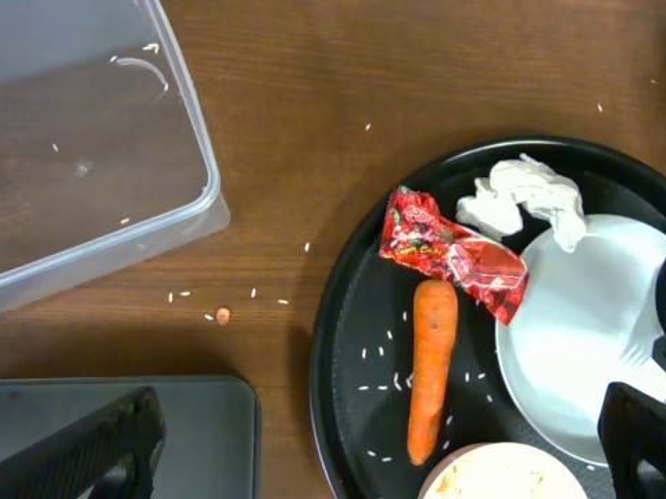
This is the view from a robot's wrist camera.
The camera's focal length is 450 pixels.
If the photo is rotated 90 degrees clockwise, which ends up farther right: the red wrapper or the orange carrot?
The red wrapper.
If a horizontal line sweeps up the photo from its bottom edge, which would it touch first, the red wrapper or the orange carrot?
The orange carrot.
